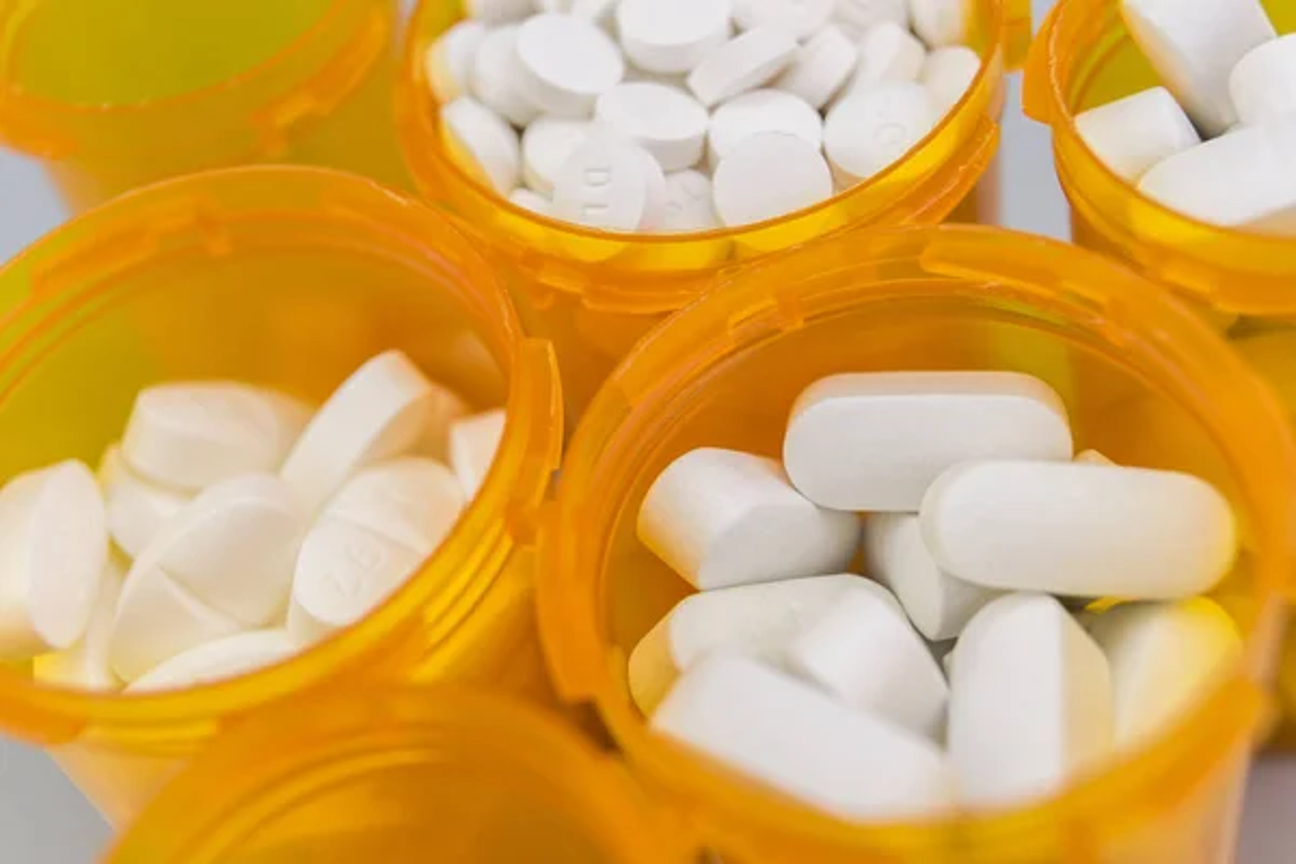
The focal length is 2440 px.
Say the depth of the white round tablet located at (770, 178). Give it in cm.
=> 16.8
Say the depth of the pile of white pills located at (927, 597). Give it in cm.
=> 14.8
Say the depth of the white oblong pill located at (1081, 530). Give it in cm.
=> 14.2
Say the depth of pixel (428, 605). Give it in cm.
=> 14.6
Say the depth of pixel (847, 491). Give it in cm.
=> 15.3
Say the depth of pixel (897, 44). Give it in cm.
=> 17.8
